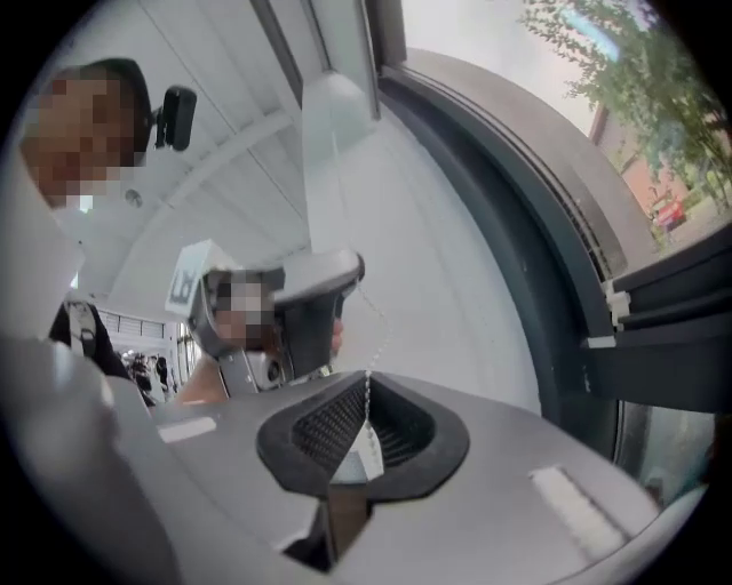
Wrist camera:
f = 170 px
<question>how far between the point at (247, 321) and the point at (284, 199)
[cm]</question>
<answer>223</answer>
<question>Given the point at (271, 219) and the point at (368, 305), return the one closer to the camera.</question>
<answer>point at (368, 305)</answer>
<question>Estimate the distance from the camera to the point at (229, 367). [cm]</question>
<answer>10</answer>
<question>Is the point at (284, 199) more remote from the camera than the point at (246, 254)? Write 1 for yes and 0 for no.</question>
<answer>0</answer>
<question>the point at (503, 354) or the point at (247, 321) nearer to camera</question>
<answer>point at (247, 321)</answer>
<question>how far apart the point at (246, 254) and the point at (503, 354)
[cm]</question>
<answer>328</answer>
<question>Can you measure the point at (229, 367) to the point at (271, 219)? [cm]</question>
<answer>249</answer>
